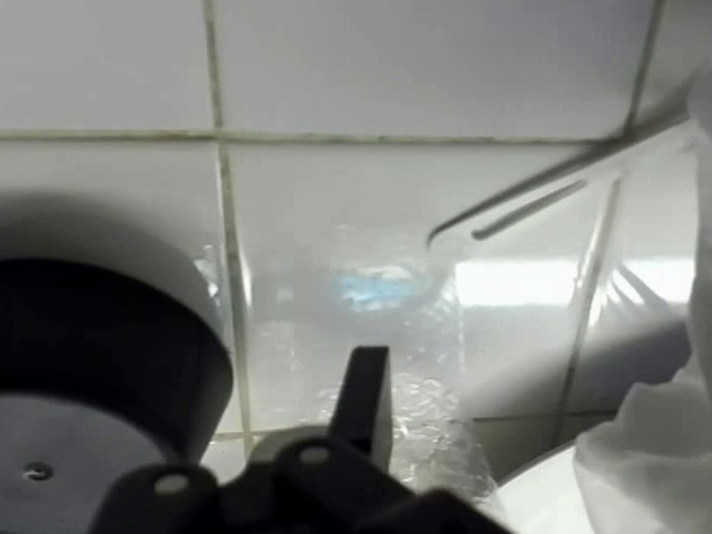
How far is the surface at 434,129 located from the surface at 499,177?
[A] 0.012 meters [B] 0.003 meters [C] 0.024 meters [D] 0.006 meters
[C] 0.024 meters

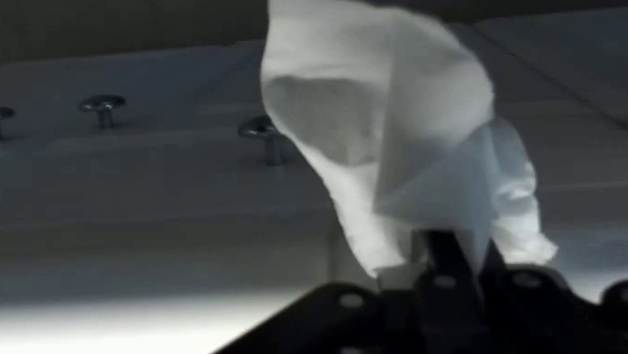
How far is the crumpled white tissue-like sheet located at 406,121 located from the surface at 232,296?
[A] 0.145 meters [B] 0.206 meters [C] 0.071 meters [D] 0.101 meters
[C] 0.071 meters

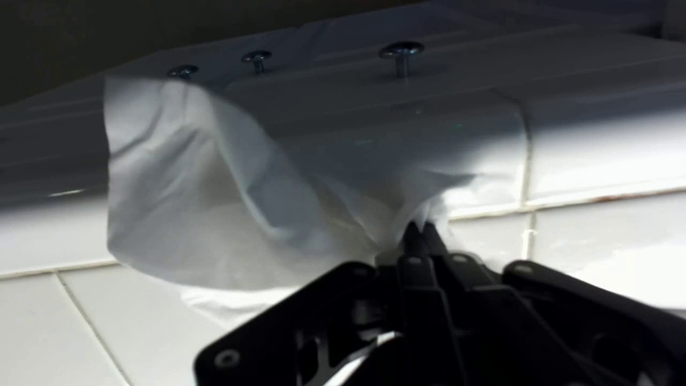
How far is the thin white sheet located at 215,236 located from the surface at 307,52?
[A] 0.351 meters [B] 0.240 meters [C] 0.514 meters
[A] 0.351 meters

